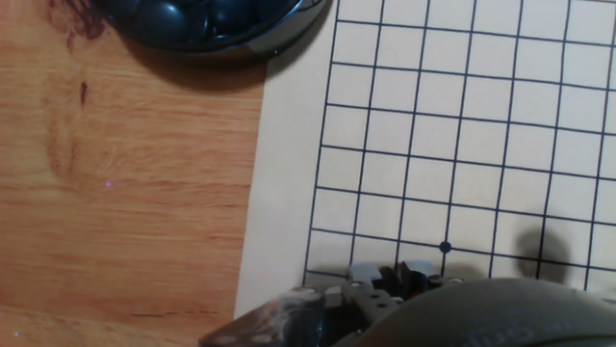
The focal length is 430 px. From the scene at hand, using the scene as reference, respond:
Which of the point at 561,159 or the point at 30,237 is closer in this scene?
the point at 561,159

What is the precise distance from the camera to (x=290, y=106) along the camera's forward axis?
0.238 metres

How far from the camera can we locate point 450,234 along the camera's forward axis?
22.8cm

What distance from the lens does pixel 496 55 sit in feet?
0.750

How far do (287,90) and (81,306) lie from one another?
167mm

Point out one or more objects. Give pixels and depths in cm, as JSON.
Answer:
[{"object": "star point", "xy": [445, 247], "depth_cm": 22.8}]

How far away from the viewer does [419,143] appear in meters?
0.231

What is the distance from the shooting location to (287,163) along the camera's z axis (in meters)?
0.238

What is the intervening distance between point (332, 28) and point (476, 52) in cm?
7.7

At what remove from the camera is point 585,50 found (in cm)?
22.4

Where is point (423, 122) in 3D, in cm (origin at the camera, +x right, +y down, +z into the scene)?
(5.8, -2.8, 23.1)

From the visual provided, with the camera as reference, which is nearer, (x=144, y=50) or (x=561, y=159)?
(x=561, y=159)

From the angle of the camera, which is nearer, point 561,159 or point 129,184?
point 561,159

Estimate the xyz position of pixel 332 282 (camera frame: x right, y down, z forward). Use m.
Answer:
(0.010, 0.057, 0.233)

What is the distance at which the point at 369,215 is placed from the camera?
0.763 ft

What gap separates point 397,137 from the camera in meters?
0.232

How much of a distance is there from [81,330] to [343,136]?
0.182 meters

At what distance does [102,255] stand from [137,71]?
0.105m
